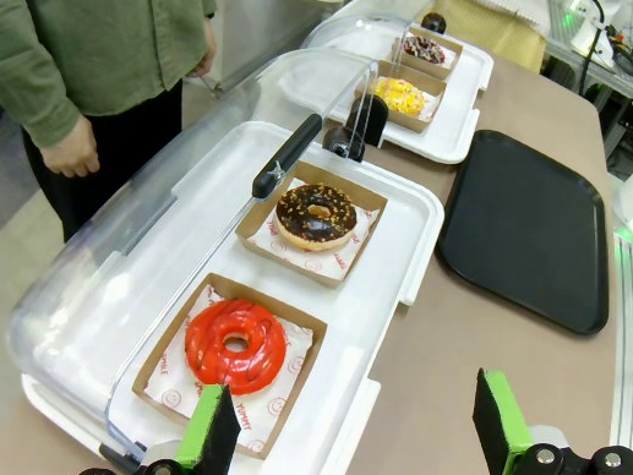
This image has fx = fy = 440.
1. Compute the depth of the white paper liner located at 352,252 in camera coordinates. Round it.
51cm.
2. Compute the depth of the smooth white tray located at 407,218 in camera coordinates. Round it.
56cm.
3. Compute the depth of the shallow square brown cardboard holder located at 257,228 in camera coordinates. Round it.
51cm.
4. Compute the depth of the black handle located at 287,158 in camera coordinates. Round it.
30cm.
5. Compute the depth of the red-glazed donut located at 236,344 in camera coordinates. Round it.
41cm.
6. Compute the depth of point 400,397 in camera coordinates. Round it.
42cm.
